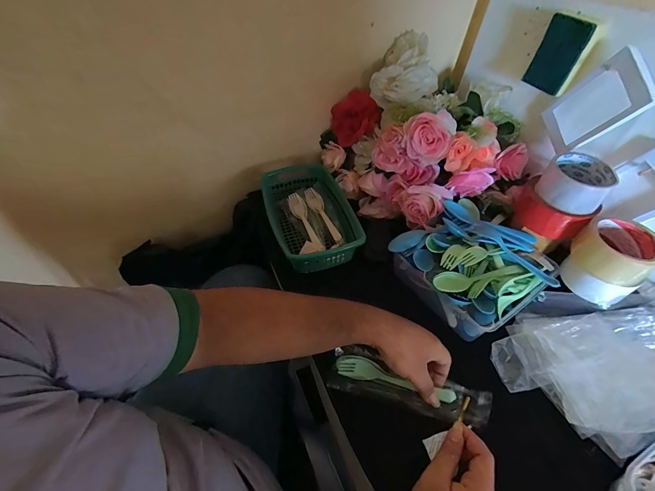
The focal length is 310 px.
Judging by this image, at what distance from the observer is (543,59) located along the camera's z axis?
512mm

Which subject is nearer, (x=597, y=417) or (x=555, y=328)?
(x=597, y=417)

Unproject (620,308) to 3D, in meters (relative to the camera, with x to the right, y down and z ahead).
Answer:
(0.446, 0.096, 0.477)

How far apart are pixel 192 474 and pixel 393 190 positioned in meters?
0.53

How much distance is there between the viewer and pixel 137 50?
395 millimetres

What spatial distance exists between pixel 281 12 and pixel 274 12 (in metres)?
0.01

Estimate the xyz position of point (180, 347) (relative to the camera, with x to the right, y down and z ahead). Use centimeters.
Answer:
(-15.4, 10.6, 32.7)

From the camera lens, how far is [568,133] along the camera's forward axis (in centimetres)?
53.3

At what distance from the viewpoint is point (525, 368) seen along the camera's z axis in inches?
17.32

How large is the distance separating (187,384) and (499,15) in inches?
33.84

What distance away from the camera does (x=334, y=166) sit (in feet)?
2.29

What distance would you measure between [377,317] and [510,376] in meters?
0.22

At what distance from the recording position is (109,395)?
276 millimetres

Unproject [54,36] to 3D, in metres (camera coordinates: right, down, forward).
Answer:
(-0.368, -0.281, 0.422)

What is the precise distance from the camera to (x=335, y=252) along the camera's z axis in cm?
51.1

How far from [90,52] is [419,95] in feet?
1.67

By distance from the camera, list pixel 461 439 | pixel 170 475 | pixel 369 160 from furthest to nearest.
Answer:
pixel 369 160 > pixel 461 439 > pixel 170 475

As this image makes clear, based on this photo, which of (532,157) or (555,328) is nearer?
(555,328)

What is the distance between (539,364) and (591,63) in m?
0.46

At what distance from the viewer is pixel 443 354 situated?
401mm

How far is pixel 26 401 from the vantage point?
0.20m

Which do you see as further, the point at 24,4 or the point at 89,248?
the point at 89,248

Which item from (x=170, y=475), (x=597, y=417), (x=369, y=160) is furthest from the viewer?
(x=369, y=160)
